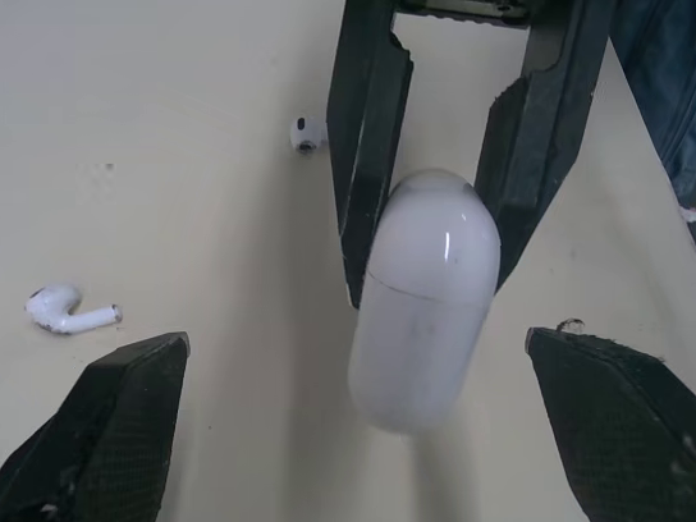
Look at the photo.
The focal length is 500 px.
the case broader than 0.4 inches Yes
What size is the case along its longest edge? In inches, please. A rough figure will do. 2 inches or so.
what is distance between the earbud and the case
In inches, please. A rough figure will do. Around 6 inches.
